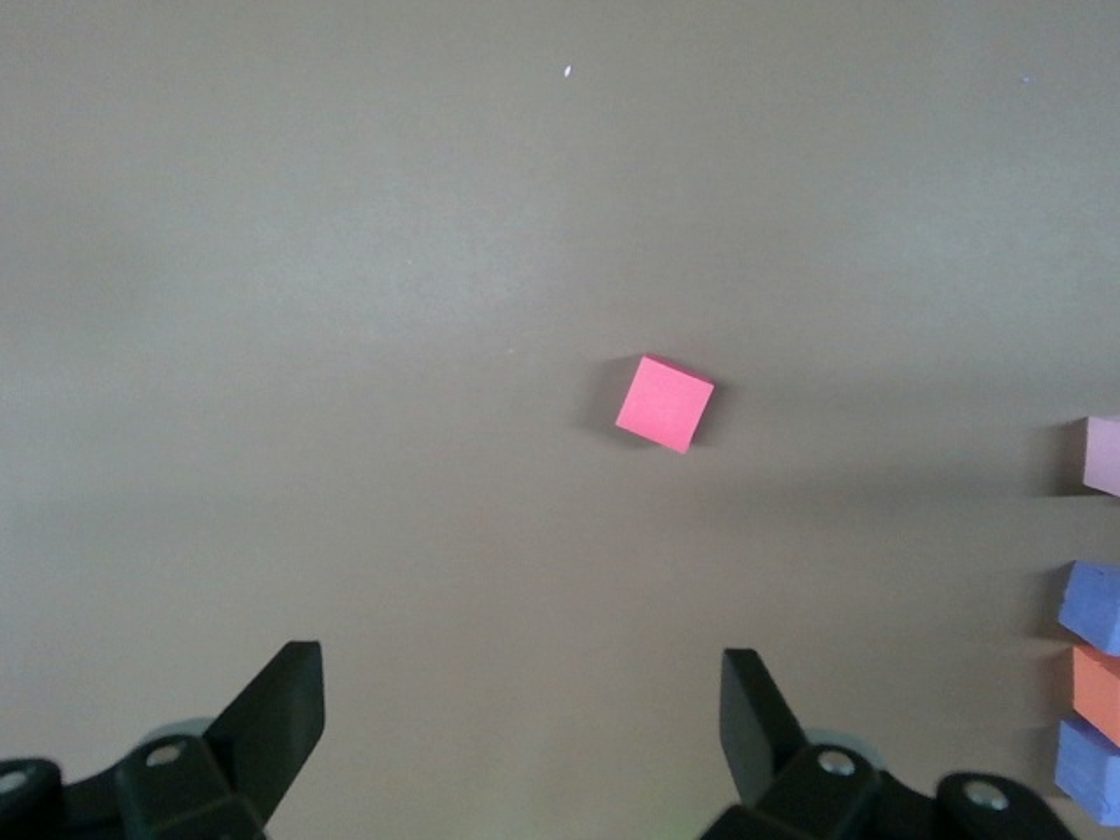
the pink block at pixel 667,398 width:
58 millimeters
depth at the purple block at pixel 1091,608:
566 millimeters
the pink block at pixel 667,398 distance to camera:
537 millimeters
